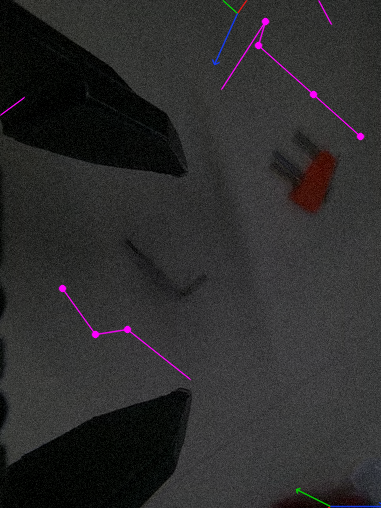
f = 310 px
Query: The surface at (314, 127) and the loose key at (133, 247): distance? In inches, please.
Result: 7.0 in.
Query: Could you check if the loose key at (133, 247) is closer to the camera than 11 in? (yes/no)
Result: Yes.
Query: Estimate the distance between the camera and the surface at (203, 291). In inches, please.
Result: 9.8 in.
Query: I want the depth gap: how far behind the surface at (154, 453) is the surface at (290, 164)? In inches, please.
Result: 7.3 in.
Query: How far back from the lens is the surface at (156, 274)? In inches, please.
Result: 8.8 in.
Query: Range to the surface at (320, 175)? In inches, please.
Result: 10.1 in.
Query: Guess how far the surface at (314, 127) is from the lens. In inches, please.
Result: 10.0 in.
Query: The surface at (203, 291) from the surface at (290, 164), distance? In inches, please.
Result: 4.9 in.
